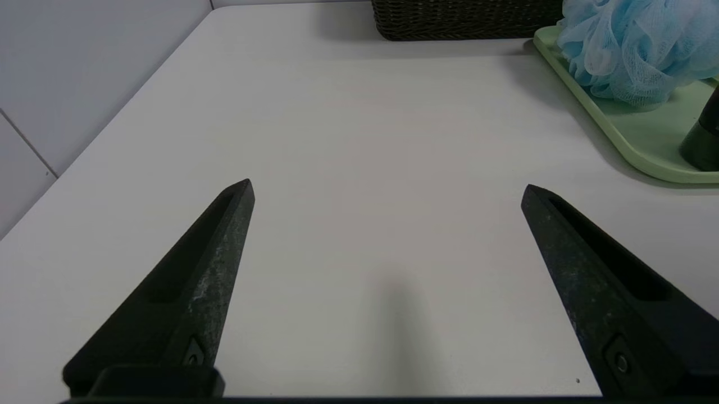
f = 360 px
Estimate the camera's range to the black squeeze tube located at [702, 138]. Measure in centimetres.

25.0 centimetres.

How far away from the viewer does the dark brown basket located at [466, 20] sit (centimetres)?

40.8 centimetres.

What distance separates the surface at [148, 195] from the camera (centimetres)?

26.3 centimetres.

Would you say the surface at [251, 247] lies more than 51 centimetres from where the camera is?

No.

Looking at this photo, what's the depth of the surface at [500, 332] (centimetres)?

18.1 centimetres.

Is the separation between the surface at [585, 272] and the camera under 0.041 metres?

No.

